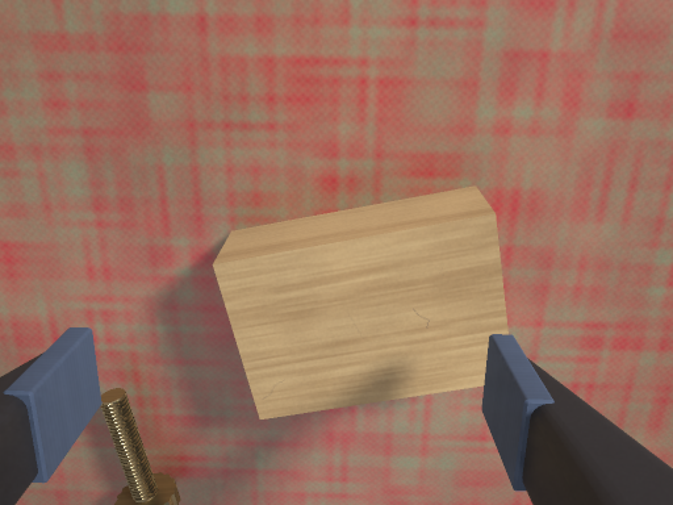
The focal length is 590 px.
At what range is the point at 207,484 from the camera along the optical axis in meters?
0.197

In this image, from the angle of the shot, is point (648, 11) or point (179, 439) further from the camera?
point (179, 439)

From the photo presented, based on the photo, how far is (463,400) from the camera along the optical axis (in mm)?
181

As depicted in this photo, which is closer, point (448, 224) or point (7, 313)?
point (448, 224)

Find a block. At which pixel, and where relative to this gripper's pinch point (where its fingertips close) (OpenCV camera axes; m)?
[366,301], offset (0.017, -0.014, 0.015)

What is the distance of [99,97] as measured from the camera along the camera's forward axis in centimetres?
15.0

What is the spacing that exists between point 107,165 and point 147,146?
0.041ft

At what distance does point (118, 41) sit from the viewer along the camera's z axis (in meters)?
0.144

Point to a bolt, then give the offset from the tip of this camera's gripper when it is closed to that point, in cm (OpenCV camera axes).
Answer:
[134,456], offset (-5.1, 3.6, 4.9)

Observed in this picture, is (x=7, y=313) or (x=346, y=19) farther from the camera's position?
(x=7, y=313)

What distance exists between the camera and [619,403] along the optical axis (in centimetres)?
18.0

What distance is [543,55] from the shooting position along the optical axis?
143mm

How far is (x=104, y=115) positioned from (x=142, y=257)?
0.040 meters

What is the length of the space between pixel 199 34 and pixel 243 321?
0.234 feet

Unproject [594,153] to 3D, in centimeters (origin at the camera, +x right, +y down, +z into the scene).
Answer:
(6.7, -2.6, 15.1)

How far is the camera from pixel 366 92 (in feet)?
0.483

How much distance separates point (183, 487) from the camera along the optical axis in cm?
19.7

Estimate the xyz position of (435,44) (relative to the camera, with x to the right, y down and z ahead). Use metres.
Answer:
(0.024, -0.051, 0.143)

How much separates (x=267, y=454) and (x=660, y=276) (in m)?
0.131
